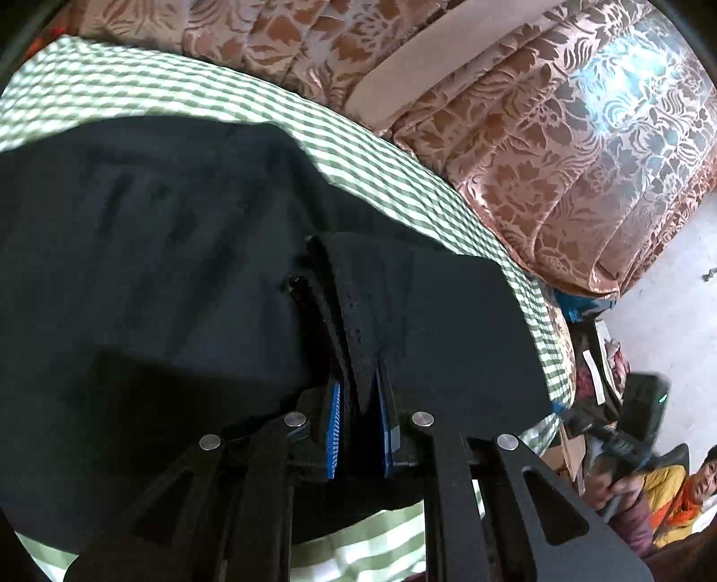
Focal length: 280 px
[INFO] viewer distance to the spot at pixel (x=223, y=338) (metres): 0.101
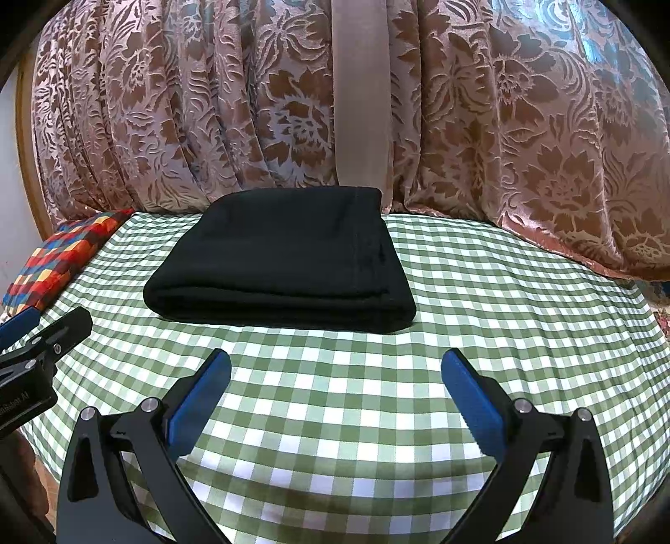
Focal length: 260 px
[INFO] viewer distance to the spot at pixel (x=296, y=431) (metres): 0.173
